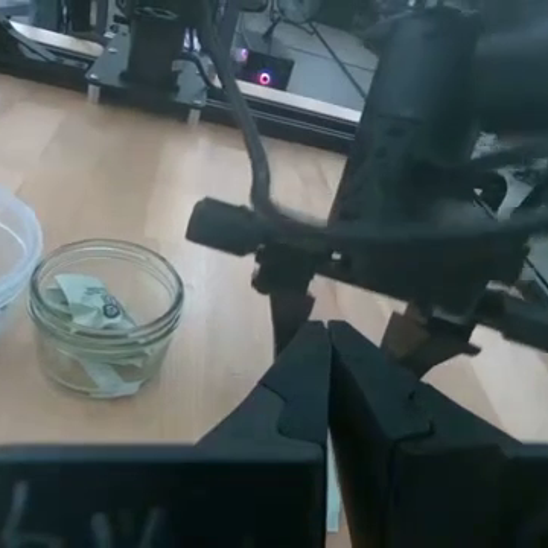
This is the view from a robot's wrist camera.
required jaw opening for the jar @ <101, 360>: 6.6 cm
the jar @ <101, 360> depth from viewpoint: 22.4 cm
